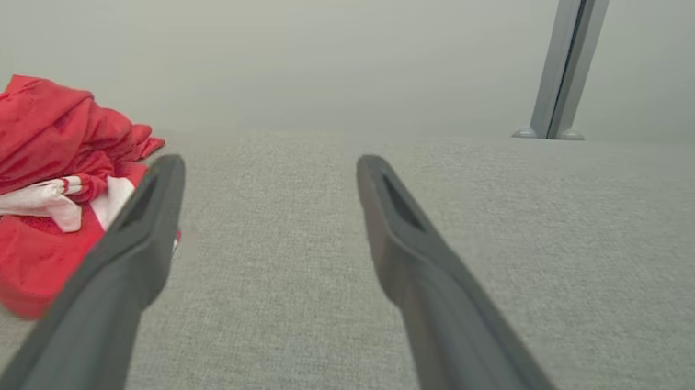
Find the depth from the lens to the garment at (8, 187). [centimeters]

25.6 centimeters.

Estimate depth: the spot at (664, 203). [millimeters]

360 millimeters.

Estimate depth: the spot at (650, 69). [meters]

0.697 meters.

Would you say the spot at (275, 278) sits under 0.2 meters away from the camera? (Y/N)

N.

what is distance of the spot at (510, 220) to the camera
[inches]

13.0 inches.

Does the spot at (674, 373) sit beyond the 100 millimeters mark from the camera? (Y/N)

Y.

